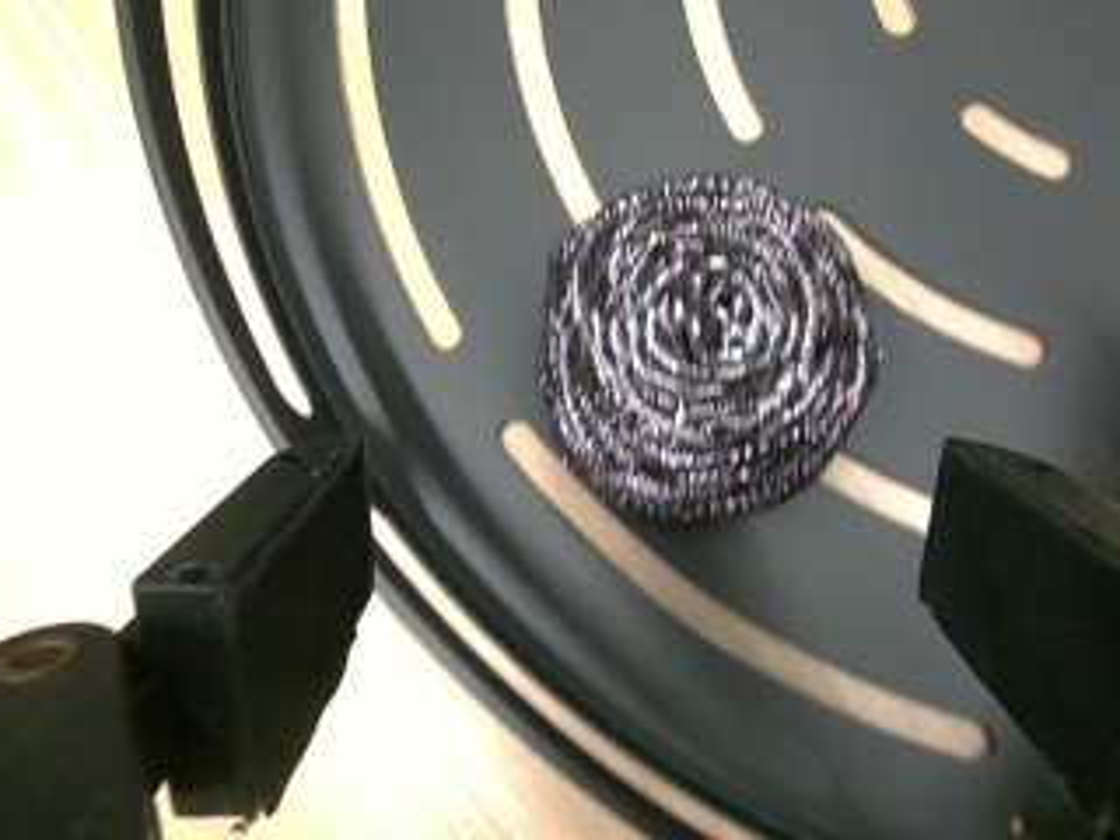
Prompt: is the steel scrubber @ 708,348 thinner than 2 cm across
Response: No

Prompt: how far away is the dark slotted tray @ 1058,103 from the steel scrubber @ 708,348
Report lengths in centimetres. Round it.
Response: Around 11 cm, point to point.

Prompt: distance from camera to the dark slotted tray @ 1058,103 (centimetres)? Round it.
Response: It's 16 cm away.

